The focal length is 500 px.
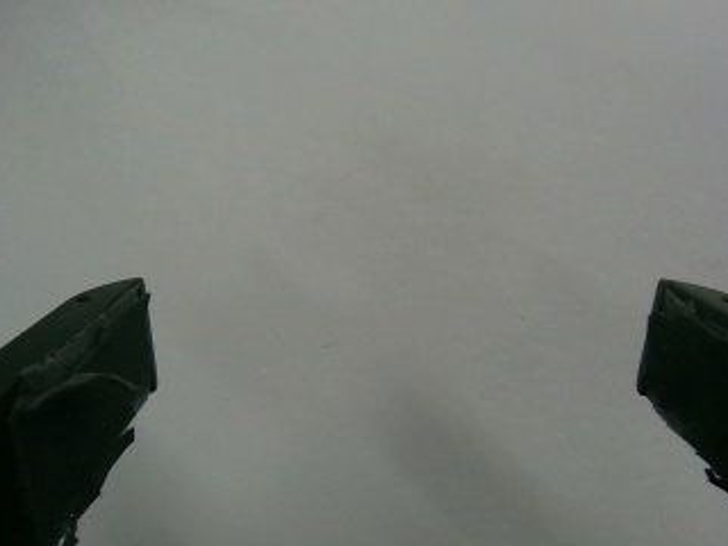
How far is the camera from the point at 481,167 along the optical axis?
0.663 ft

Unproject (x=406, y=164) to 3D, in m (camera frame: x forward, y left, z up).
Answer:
(0.204, -0.017, 0.044)

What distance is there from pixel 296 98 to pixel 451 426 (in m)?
0.157

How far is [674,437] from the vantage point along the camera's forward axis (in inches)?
5.95

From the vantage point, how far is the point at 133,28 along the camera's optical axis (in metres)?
0.254

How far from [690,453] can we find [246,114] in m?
0.208

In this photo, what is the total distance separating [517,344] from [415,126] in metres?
0.104

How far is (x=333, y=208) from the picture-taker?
195 millimetres

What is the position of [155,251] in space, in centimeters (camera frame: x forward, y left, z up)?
(18.7, 8.0, 0.8)

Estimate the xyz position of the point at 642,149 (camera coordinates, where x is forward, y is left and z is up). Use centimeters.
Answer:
(20.5, -11.4, 5.1)

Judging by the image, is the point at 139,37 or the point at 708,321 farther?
the point at 139,37

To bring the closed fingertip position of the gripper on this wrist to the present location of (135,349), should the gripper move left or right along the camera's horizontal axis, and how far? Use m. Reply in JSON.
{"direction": "left", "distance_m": 0.043}

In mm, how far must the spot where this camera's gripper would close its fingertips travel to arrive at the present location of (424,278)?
68

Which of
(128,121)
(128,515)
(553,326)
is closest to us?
(128,515)

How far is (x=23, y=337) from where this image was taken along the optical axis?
67 mm

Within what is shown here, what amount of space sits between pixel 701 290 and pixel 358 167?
142 mm

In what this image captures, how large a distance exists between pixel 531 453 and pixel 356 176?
12.0 centimetres

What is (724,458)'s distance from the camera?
74 millimetres

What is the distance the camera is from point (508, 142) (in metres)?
0.208

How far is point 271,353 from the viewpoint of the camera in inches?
6.54

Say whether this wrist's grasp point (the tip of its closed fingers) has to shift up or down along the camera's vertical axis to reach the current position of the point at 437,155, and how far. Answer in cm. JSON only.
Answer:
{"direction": "up", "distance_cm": 5.5}

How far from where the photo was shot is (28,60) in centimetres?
24.4

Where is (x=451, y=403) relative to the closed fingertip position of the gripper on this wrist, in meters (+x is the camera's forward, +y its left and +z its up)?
(0.044, -0.023, -0.035)

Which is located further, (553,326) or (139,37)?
(139,37)

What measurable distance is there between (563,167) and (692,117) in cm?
6.4

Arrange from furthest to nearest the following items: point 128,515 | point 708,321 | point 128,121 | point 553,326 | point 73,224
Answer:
1. point 128,121
2. point 73,224
3. point 553,326
4. point 128,515
5. point 708,321

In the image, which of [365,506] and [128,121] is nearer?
[365,506]
